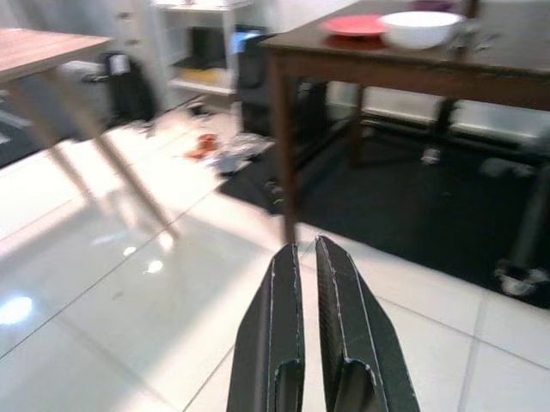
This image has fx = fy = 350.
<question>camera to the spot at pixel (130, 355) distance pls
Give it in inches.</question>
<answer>~35 inches</answer>
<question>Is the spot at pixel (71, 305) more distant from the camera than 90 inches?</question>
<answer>no</answer>
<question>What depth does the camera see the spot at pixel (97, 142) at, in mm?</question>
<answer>~975 millimeters</answer>
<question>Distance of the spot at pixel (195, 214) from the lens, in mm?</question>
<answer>~1340 millimeters</answer>
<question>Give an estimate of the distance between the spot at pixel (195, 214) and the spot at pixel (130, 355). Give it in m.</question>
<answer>~0.57 meters</answer>
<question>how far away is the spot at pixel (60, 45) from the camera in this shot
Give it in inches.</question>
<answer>~35 inches</answer>
